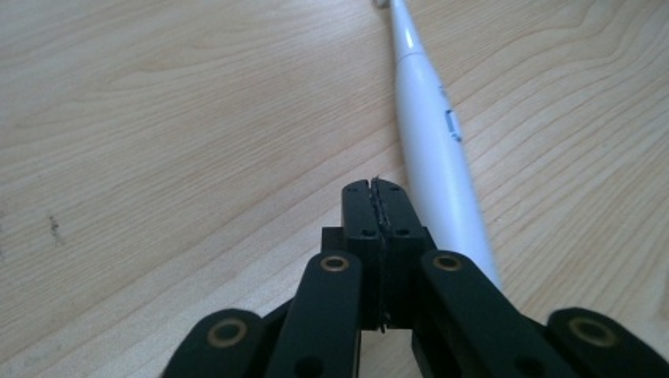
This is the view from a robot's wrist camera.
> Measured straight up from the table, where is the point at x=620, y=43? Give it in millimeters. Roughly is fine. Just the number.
0
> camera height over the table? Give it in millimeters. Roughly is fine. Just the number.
140
